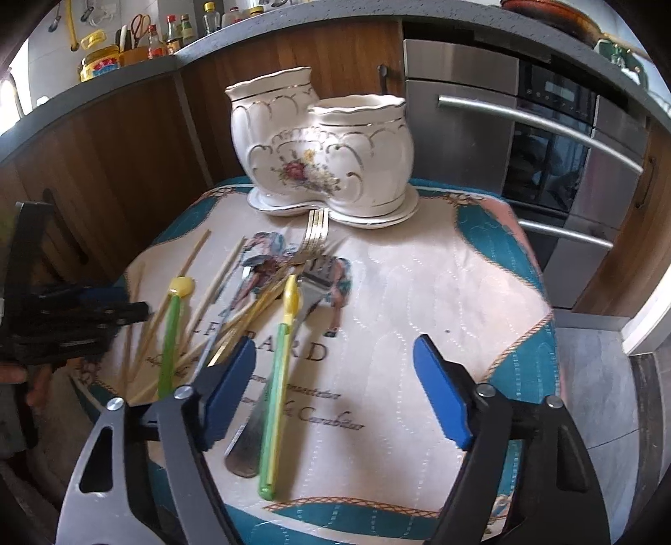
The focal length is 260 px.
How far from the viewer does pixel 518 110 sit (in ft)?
0.955

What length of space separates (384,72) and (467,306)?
1.257ft

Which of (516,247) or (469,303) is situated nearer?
(469,303)

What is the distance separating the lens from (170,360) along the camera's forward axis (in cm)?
15.0

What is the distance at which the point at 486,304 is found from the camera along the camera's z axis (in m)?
0.165

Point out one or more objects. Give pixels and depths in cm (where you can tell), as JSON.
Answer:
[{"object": "quilted printed cloth", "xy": [419, 293], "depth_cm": 18.2}, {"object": "steel fork", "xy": [312, 289], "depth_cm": 20.0}, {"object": "grey countertop", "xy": [105, 90]}, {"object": "yellow jar", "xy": [98, 63]}, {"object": "glossy white double-pot ceramic holder", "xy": [323, 154], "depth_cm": 18.8}, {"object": "gold-toned fork", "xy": [315, 234], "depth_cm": 23.9}]

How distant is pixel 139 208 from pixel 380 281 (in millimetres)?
487

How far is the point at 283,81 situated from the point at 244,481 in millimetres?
282

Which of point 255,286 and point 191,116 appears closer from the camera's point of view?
point 255,286

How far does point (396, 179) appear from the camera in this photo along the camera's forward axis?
198mm

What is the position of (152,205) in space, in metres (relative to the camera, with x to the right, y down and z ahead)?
(-0.374, -0.144, 0.426)

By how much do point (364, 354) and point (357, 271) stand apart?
74 mm

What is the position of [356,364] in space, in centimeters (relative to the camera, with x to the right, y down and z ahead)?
(1.5, 5.4, 15.0)

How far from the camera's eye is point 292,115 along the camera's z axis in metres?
0.187

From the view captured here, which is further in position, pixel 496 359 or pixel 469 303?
pixel 469 303

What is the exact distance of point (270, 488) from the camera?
0.306ft

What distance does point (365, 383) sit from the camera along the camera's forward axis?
14.0cm

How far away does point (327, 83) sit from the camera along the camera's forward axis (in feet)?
1.199
